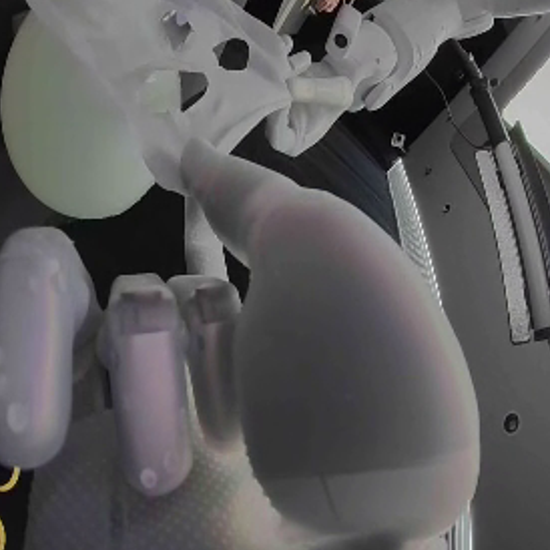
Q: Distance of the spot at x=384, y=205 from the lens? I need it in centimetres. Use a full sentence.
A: The camera sees the spot at x=384, y=205 at a depth of 227.7cm.
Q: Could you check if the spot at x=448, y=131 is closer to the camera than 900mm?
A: no
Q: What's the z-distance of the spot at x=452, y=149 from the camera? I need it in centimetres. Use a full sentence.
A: The z-distance from the camera to the spot at x=452, y=149 is 193.5cm.
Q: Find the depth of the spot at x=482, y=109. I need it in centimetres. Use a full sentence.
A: Relative to the camera, the spot at x=482, y=109 sits at a depth of 49.6cm.
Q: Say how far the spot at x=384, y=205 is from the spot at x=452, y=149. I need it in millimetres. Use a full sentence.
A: The vector from the spot at x=384, y=205 to the spot at x=452, y=149 has a length of 736mm.
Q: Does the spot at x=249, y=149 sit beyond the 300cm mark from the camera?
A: no
